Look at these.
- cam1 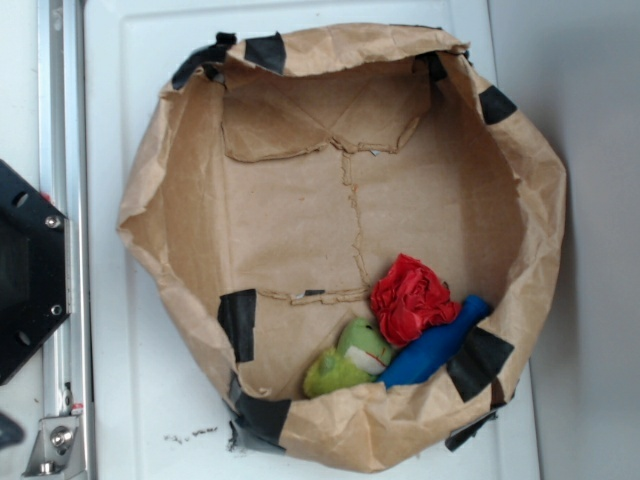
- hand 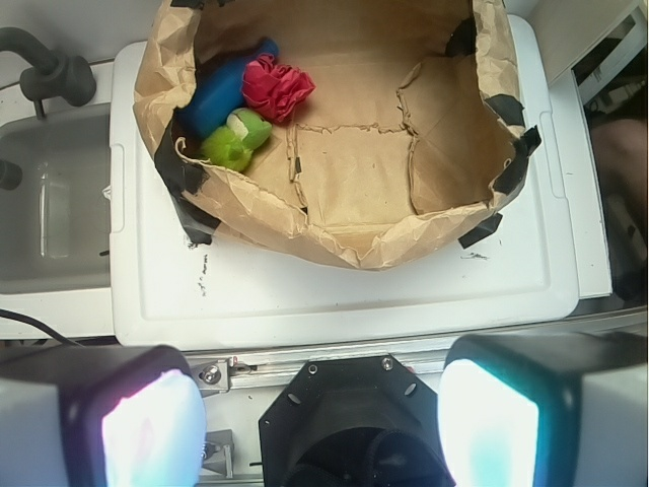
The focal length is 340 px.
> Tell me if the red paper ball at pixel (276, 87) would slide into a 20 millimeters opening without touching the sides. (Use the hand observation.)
Nope.
